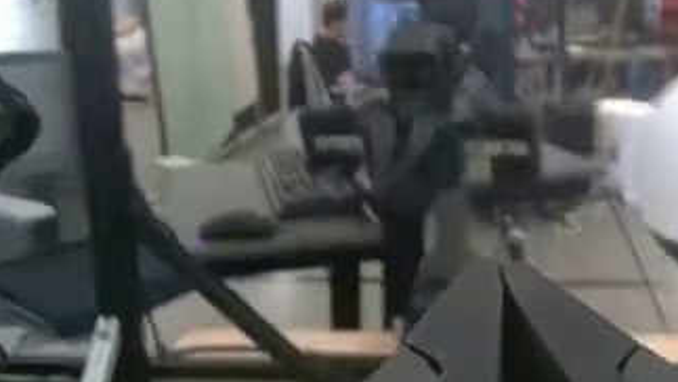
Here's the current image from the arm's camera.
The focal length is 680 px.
> Please report the distance between the lens and the spot at pixel (55, 317). Give it in cm. A rough figure will do. Return JSON.
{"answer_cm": 170}
> Which of the spot at pixel (145, 248) and the spot at pixel (429, 366) is the camera farther from? Return JSON.
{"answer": "spot at pixel (145, 248)"}
> depth from camera for the spot at pixel (318, 259)
Give it in cm. A rough figure will do. Return JSON.
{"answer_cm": 112}
> Tell me the distance between the camera and the spot at pixel (328, 227). Give it in cm. A rough figure will do. Return JSON.
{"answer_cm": 116}
> What depth does the camera see the spot at pixel (206, 219) at (cm)? A rough figure will do. Return JSON.
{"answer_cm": 115}
> What's the range from the camera to the spot at pixel (332, 194) (cm)? A rough figure will do. Return JSON.
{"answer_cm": 125}
